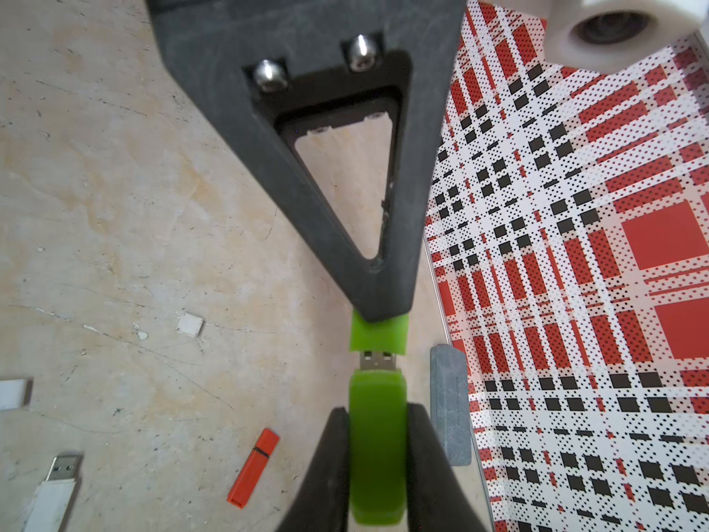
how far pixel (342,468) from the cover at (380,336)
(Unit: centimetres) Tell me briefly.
About 3.3cm, straight-line.

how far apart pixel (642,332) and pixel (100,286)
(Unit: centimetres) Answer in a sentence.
They're about 62.4cm apart.

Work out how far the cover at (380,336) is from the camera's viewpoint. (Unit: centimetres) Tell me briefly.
9.2cm.

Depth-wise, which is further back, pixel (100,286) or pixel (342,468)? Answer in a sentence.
Pixel (100,286) is farther.

